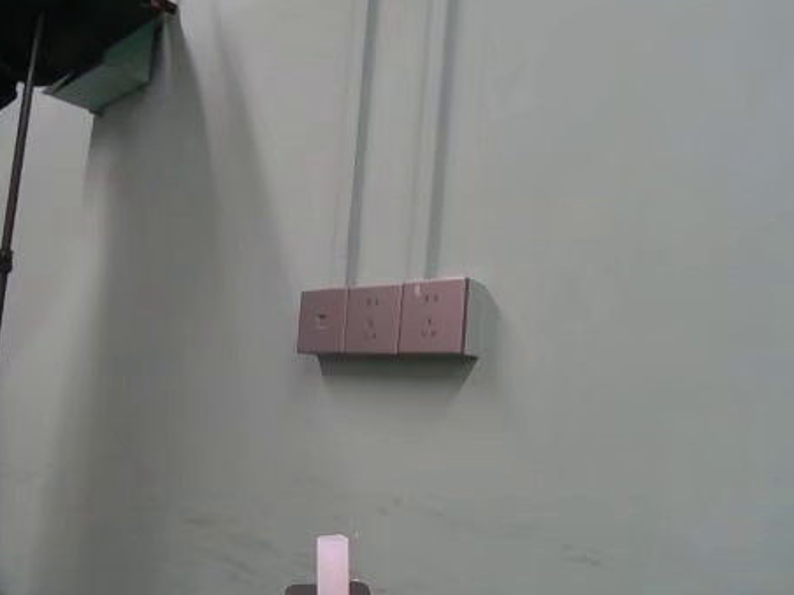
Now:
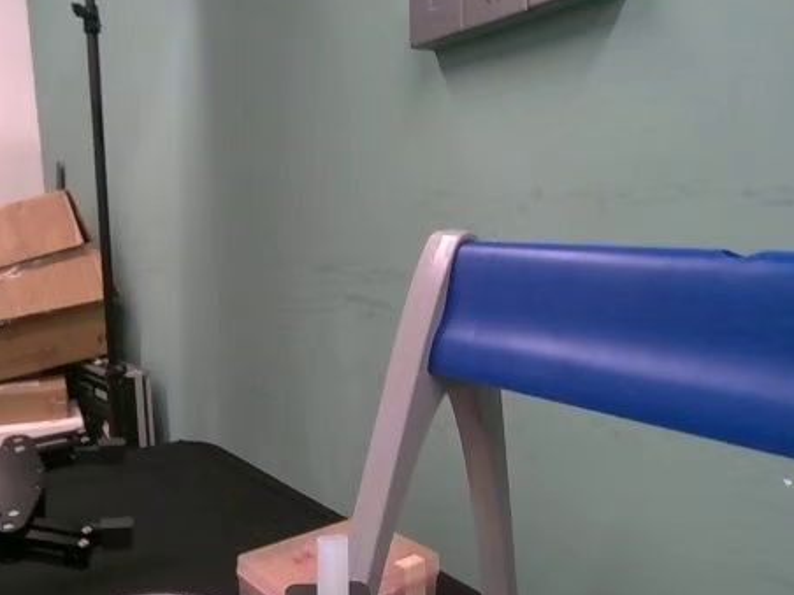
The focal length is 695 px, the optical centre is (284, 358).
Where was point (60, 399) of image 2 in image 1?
out of view
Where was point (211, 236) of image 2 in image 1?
[85, 459]
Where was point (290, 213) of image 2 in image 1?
[168, 459]
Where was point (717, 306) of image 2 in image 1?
out of view
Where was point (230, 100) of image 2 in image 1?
[125, 339]
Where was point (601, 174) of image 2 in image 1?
[451, 501]
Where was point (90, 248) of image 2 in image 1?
out of view
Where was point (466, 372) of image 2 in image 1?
out of view
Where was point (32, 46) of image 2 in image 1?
out of view
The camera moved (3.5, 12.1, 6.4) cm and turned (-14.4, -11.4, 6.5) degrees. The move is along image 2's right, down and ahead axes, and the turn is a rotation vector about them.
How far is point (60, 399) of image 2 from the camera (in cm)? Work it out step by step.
Match in image 1: out of view, so can't triangulate
Depth ≈ 174.0 cm
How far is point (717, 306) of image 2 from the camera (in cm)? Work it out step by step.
Match in image 1: out of view, so can't triangulate
Depth ≈ 24.5 cm
